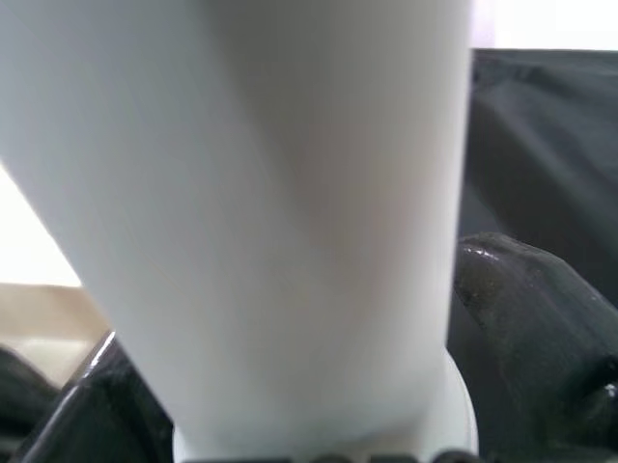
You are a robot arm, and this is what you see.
Can you tell how far the spot at 554,363 is from the camera?
Answer: 6.1 centimeters.
Tell me the distance from the viewpoint to the spot at 294,49.
Answer: 4.2 centimeters.
How do the spot at 387,25 and the spot at 523,329 compare, which is closer to the camera?
Answer: The spot at 387,25.
Camera distance of the spot at 289,107?
Answer: 4.5 centimeters.
Estimate the camera's range to the spot at 527,342.
Answer: 6.5 centimeters.
how about the spot at 303,122, is it farther than 6 centimeters from the camera
Answer: No.
Between the spot at 289,107 and the spot at 554,363, what's the distance?
Answer: 5.6 centimeters.
What is the distance between the spot at 303,122 and the spot at 294,49, measured point to point?
Answer: 0.8 centimeters.
